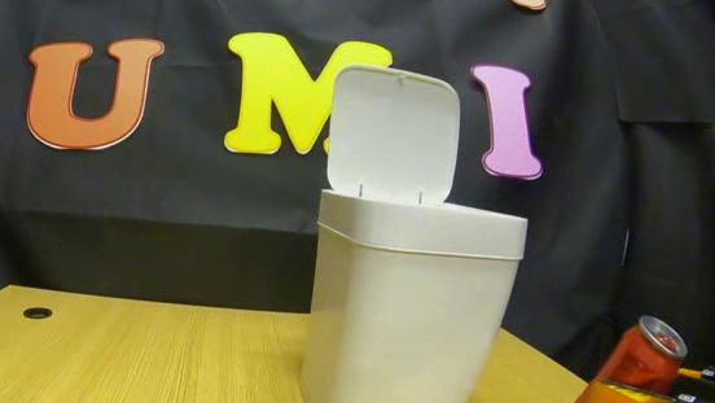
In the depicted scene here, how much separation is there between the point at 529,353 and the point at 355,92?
67.6cm

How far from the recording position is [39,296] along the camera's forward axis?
23.40 inches

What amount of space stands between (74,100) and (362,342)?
0.76 meters

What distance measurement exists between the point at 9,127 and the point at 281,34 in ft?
2.07

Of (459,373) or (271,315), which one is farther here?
(271,315)

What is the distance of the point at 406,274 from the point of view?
35.4 cm

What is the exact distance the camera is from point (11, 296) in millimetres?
558

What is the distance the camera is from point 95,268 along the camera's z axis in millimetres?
686

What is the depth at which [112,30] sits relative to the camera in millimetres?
724

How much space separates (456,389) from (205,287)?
1.830 feet

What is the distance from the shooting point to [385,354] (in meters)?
0.36

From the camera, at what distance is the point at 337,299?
1.292 feet

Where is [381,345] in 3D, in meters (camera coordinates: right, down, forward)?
(0.029, 0.144, 0.362)

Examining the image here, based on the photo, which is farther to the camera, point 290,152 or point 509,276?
point 290,152

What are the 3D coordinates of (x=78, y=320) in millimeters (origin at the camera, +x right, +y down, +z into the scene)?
(-449, 221, 538)

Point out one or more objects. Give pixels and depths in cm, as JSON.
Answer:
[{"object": "white garbage bin", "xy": [404, 328], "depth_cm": 36.2}, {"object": "desk", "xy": [31, 393], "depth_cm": 30.8}]

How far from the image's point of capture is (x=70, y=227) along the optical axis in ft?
2.19

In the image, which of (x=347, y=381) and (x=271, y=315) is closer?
(x=347, y=381)
